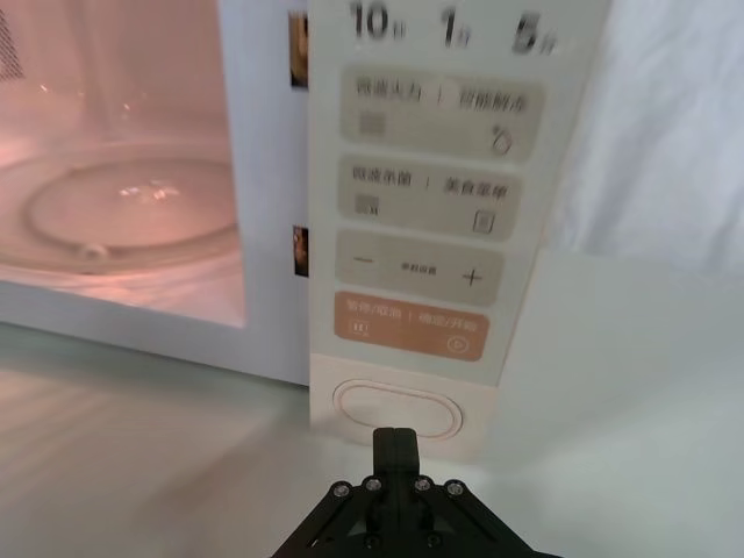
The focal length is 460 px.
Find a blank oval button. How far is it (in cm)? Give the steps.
Location: (376, 406)
Endpoints: (334, 397), (462, 422)
Apparent size = √((462 - 334)² + (422 - 397)²) = 130 px
Real size ≈ 5.7 cm
Distance from the camera = focal length × real size / apparent size = 460 × 5.7 / 130 = 20.2 cm
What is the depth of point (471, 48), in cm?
12.2
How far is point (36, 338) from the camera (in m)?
0.277
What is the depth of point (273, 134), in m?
0.150
